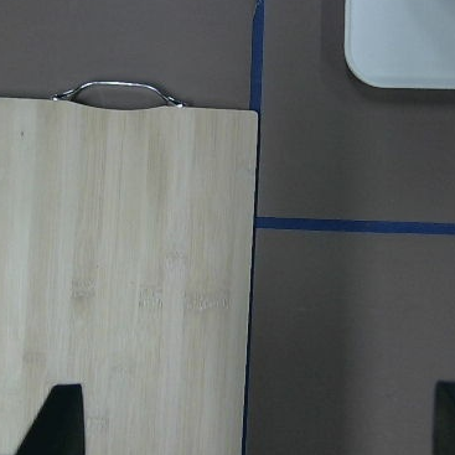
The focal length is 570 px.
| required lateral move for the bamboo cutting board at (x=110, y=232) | left |
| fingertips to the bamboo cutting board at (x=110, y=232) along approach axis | 33.0cm |
